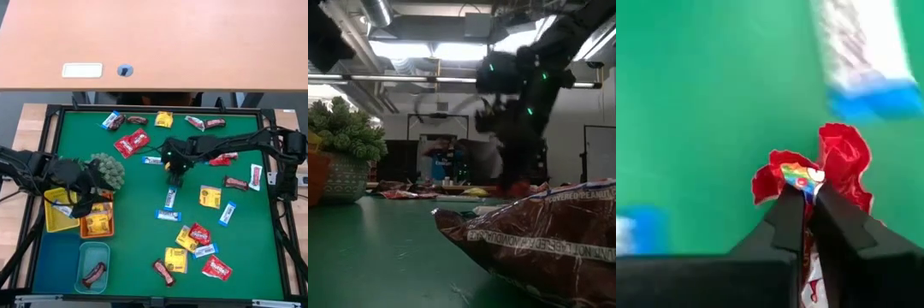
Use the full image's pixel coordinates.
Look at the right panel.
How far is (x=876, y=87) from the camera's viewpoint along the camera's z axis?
114mm

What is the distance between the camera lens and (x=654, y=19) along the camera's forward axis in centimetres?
12.4

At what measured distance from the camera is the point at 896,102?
115 mm

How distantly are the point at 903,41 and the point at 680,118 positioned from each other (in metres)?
0.102

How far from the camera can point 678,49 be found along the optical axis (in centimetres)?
12.3

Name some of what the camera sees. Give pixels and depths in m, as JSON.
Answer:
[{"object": "blue-white bar", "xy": [868, 77], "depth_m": 0.114}, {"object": "red packet", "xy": [841, 163], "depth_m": 0.107}]

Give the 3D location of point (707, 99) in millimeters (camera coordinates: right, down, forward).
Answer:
(-27, -24, 123)

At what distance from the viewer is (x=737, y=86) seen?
0.122m

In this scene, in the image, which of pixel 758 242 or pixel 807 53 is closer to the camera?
pixel 758 242

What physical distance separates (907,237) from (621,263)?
11.5 centimetres

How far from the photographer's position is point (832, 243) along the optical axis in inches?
3.02

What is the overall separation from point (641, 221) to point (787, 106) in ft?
0.268

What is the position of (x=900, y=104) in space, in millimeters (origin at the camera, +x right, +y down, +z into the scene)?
(55, -21, 115)

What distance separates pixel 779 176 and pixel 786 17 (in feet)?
0.231

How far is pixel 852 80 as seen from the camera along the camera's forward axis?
115 millimetres

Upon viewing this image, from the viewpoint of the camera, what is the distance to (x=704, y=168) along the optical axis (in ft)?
0.403

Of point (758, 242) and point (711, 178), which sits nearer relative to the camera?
point (758, 242)
